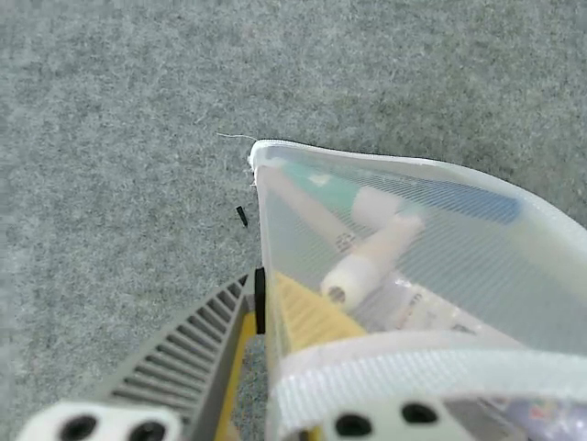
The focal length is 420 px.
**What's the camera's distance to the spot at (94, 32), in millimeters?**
Estimated at 222 mm.

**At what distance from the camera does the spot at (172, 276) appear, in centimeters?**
23.9 cm.

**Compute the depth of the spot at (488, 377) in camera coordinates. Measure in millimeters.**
The spot at (488, 377) sits about 87 mm away.

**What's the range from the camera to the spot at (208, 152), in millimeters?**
237 mm or so.

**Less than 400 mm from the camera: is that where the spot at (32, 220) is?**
yes

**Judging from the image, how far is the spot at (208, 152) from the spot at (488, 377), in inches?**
I'd say 7.3 in.

